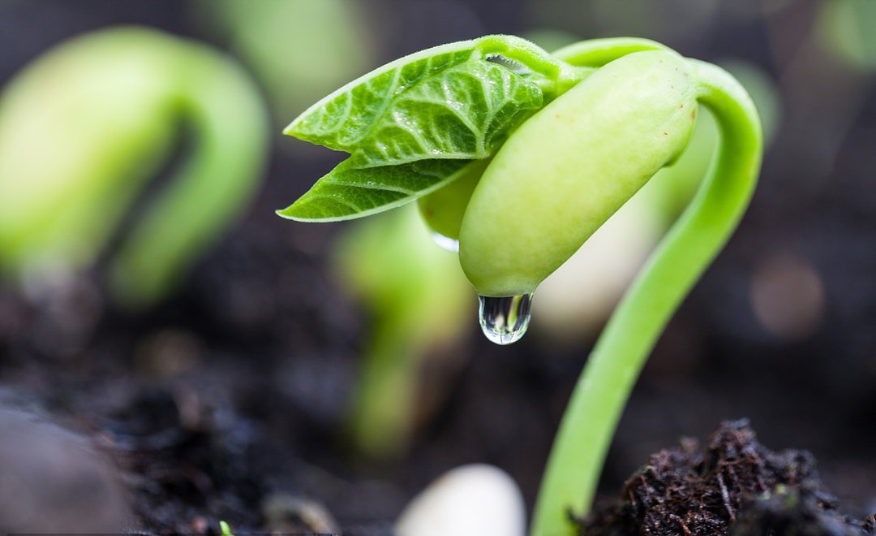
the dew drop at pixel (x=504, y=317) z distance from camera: 8.2 cm.
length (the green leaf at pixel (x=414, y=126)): 1.9 cm.
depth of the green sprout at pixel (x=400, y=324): 12.5 cm.
